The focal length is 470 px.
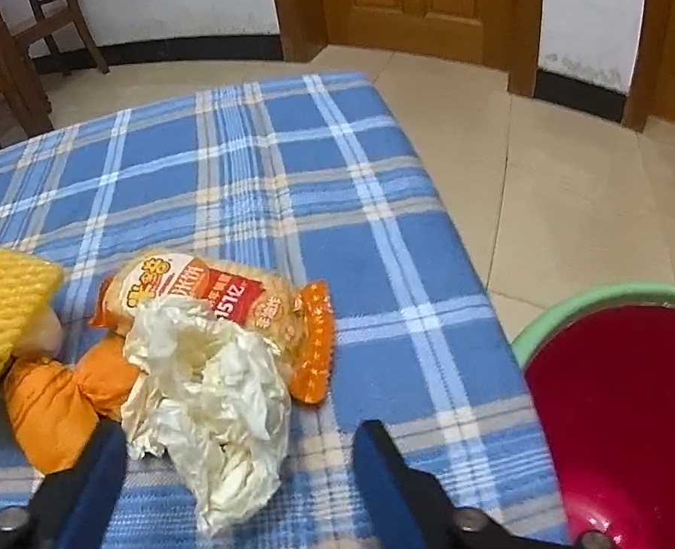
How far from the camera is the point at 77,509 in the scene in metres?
0.068

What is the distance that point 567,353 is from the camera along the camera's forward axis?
0.794 ft

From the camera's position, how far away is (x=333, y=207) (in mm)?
232

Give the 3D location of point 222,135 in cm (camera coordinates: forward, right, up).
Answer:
(29.1, -7.3, 9.3)

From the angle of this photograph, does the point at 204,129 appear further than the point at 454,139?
No

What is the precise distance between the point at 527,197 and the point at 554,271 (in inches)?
9.90

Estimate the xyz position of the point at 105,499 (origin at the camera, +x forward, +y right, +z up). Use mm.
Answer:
(83, -49, -50)

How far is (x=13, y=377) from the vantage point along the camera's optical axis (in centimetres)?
13.8

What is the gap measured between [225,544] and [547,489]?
0.107m

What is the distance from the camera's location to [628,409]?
28.6 cm

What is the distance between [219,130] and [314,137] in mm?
68

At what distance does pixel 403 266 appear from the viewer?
20.2 centimetres

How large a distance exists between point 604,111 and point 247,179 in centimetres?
164.2

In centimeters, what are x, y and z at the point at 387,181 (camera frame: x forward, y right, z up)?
(24.4, 2.8, 4.9)

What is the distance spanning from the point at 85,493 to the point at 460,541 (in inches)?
2.87

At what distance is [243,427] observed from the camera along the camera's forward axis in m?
0.113

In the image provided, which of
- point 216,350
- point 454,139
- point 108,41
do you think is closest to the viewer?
point 216,350

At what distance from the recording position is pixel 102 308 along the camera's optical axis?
0.168m

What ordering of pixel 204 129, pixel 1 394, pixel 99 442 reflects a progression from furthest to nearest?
pixel 204 129
pixel 1 394
pixel 99 442

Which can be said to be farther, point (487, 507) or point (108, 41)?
point (108, 41)

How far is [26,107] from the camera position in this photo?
1302 millimetres

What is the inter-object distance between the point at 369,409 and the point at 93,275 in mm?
151

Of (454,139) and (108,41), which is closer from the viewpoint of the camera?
(454,139)
